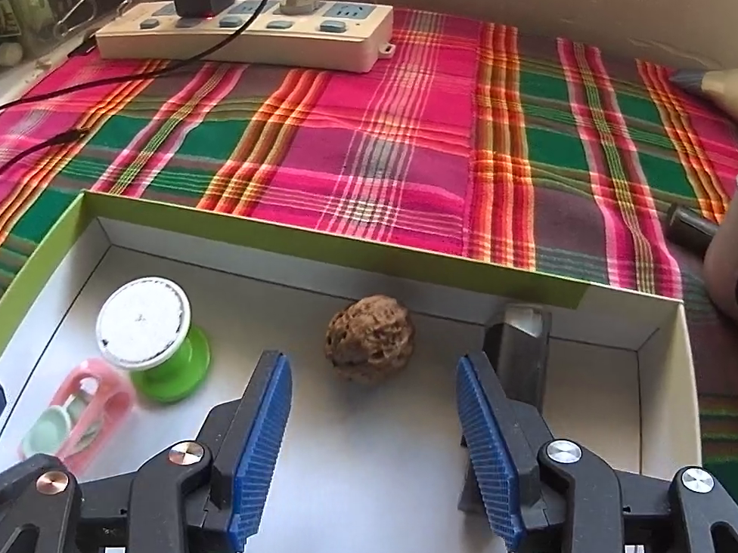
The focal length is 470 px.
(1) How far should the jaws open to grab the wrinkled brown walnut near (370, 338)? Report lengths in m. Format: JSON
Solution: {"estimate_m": 0.029}
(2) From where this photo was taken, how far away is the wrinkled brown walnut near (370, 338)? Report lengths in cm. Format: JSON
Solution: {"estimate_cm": 13.7}
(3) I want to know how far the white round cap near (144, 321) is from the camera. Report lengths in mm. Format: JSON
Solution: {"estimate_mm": 134}
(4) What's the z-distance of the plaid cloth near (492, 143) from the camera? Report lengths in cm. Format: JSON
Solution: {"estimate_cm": 25.1}
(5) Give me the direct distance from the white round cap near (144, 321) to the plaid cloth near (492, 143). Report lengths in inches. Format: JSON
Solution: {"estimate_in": 7.9}
